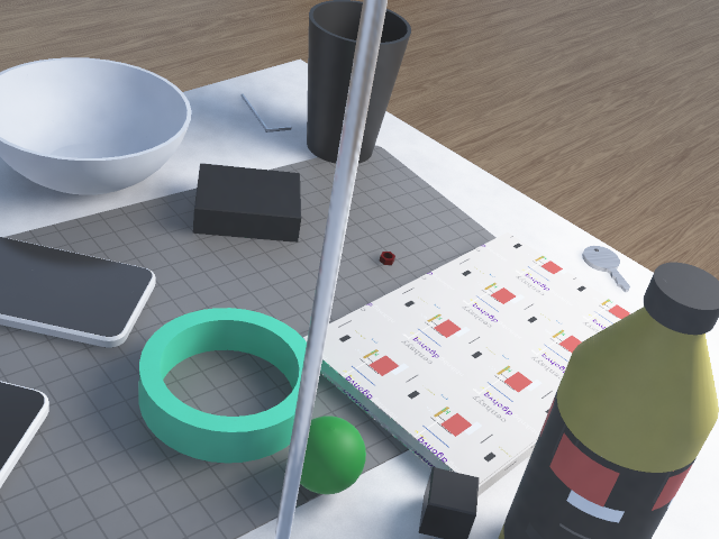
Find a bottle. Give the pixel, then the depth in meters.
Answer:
[626,419], 0.378 meters

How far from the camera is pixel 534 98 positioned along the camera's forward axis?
2.409 metres

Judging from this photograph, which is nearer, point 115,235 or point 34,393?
point 34,393

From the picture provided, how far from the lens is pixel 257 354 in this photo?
1.846 ft

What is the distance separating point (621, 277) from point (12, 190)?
43.9 centimetres

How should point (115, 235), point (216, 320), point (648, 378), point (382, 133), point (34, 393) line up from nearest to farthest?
1. point (648, 378)
2. point (34, 393)
3. point (216, 320)
4. point (115, 235)
5. point (382, 133)

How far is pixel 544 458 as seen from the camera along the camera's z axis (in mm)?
423

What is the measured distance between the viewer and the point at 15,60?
83.88 inches

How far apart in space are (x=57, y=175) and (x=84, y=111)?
0.391ft

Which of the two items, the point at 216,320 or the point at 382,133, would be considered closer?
the point at 216,320

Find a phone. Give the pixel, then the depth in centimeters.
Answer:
(27, 285), 56.9 centimeters

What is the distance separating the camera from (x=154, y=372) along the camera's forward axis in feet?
1.664

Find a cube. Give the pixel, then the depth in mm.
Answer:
(449, 504), 467 mm

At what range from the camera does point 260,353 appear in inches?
22.11

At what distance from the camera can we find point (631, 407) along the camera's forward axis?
377 mm

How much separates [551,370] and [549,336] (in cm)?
3.2

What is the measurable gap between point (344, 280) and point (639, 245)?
143.1cm

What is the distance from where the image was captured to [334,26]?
740 mm

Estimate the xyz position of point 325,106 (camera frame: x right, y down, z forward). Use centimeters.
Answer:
(-2.6, -12.5, 72.0)

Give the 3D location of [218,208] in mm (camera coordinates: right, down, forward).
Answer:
(-96, -42, 640)
